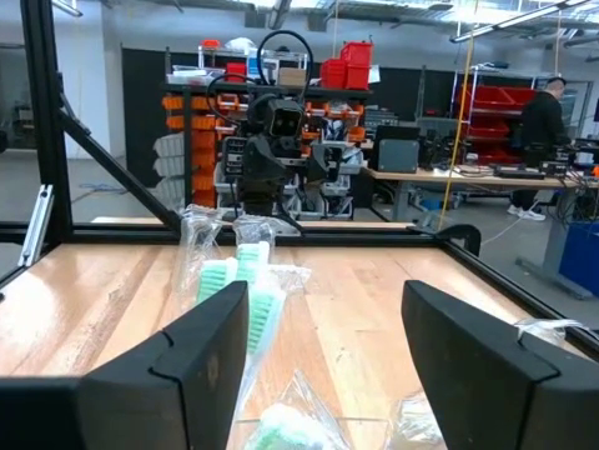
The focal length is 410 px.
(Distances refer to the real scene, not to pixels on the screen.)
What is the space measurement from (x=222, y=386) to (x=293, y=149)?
54.0 centimetres

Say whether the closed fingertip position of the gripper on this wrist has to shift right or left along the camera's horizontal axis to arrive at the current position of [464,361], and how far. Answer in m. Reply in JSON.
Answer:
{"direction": "right", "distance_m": 0.024}

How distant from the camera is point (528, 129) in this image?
3651 mm

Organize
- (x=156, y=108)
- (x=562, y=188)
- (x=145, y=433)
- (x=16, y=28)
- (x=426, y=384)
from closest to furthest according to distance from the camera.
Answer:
(x=145, y=433), (x=426, y=384), (x=562, y=188), (x=156, y=108), (x=16, y=28)

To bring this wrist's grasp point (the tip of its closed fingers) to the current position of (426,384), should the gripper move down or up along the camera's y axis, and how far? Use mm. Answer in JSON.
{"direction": "down", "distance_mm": 17}

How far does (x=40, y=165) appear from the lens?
26.37 inches

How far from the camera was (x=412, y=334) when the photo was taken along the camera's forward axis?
9.9 cm

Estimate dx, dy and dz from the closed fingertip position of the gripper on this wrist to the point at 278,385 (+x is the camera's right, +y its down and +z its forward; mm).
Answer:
(-27, 133, 270)

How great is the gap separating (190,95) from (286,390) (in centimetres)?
243.2

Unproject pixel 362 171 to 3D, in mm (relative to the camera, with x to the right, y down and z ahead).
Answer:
(365, -309, 2372)

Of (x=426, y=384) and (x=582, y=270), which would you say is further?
(x=582, y=270)

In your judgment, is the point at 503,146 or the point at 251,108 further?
the point at 503,146

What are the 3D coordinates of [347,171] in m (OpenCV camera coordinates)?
(0.271, -0.302, 2.312)

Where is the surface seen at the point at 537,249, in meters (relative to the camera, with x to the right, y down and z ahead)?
(2.051, 0.211, 3.528)

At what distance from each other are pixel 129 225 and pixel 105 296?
27.5cm

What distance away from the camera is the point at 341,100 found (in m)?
2.28

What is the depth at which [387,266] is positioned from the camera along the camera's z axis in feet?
2.28

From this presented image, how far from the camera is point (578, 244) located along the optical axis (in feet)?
9.17

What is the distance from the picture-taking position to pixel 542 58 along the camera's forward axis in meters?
5.02

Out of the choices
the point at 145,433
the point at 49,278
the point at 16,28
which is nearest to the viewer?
the point at 145,433

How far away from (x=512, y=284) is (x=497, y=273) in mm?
45

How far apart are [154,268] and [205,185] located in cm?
214.1

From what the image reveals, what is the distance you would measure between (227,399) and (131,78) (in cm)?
427.6

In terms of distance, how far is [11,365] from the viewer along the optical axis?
1.240 feet

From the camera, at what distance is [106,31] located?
174.00 inches

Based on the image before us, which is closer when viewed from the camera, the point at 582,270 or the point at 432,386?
the point at 432,386

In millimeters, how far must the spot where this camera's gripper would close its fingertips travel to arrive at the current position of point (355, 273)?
557
